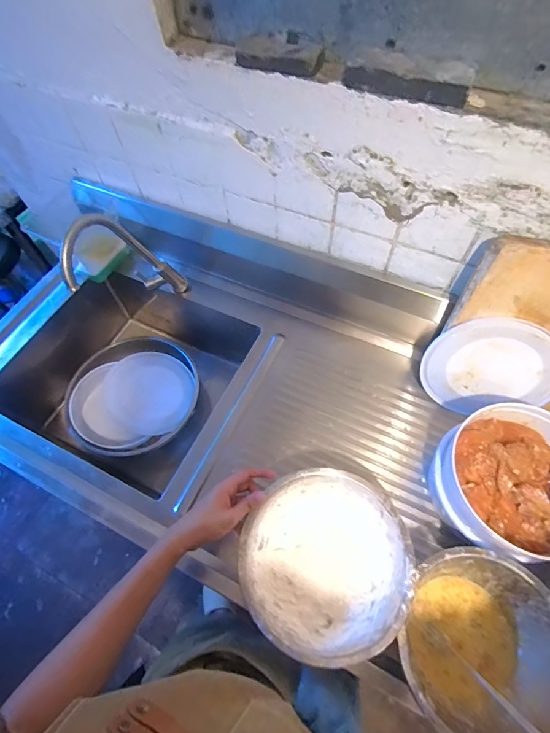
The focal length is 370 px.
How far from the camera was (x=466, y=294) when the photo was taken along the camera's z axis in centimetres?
55.7

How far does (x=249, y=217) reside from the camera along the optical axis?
0.74 meters

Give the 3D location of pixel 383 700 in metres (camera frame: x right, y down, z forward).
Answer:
(0.317, 0.977, 1.069)

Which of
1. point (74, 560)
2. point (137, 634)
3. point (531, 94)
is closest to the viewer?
point (531, 94)

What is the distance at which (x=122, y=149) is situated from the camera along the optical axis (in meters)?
0.73

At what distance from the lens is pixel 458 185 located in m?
0.50

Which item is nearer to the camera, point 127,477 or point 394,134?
point 394,134

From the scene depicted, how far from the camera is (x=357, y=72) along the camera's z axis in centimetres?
44.7

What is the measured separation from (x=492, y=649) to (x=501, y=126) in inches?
26.74

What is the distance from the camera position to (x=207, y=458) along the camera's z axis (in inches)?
26.00

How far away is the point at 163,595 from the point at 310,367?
3.196 feet

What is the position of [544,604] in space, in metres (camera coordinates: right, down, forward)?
(0.346, 0.305, 0.470)

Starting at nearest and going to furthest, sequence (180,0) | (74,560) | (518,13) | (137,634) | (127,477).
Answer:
(518,13)
(180,0)
(127,477)
(137,634)
(74,560)

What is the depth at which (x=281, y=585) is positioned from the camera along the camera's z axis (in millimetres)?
563

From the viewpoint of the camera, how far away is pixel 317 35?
1.555ft

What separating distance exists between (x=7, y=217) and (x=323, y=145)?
1131mm

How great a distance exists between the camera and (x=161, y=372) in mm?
873

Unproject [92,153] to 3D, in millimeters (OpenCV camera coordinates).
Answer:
(-400, -469, 804)

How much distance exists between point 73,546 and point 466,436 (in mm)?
1343

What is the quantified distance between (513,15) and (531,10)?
1.6 centimetres

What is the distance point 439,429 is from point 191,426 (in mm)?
549

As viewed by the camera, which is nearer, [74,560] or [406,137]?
[406,137]
